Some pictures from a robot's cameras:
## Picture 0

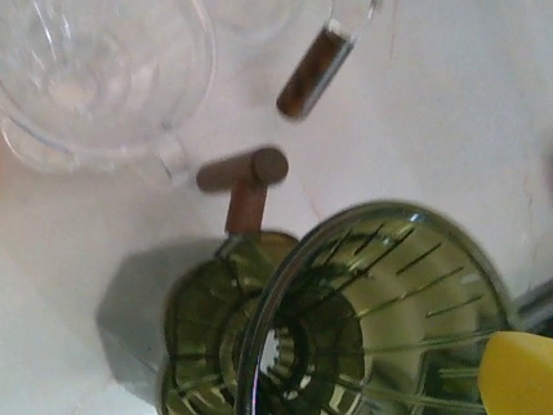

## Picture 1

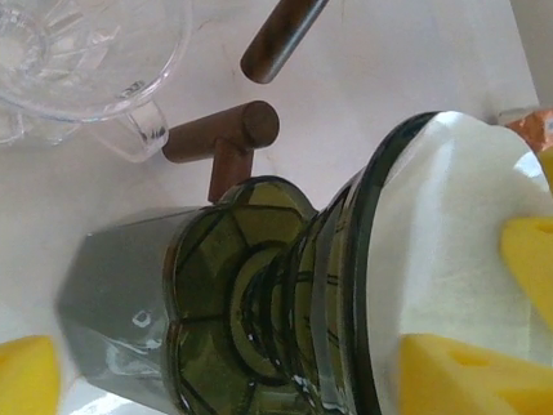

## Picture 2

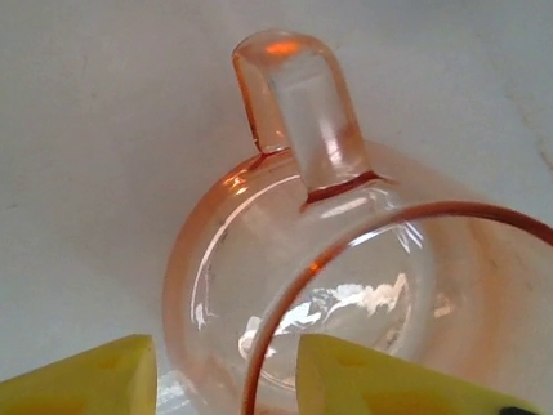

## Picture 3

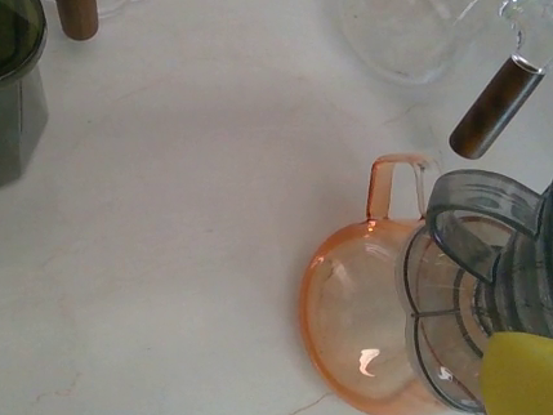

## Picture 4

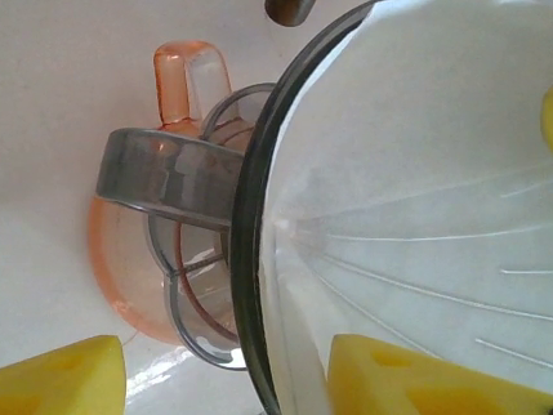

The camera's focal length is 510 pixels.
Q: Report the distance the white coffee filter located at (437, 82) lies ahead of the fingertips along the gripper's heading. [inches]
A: Approximately 1.6 in.
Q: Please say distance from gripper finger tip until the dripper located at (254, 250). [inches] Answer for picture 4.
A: Close to 1.0 in.
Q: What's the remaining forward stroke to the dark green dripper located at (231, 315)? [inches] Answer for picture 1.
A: Close to 2.5 in.
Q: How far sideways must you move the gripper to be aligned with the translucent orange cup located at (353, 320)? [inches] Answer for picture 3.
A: 2.8 in right or so.
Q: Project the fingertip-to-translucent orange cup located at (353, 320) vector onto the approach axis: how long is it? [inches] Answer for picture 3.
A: That'd be 5.8 in.
